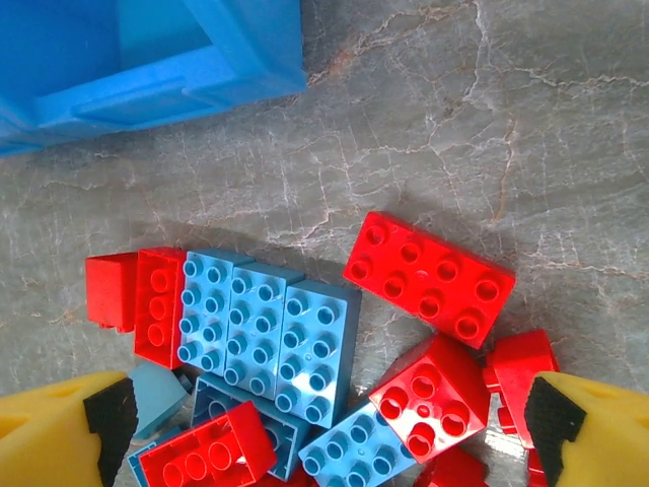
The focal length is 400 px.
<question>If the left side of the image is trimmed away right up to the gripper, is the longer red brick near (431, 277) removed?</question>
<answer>no</answer>
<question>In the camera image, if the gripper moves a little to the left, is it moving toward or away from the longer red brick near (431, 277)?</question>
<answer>away from</answer>
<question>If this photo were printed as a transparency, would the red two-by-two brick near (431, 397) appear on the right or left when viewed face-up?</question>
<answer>right</answer>
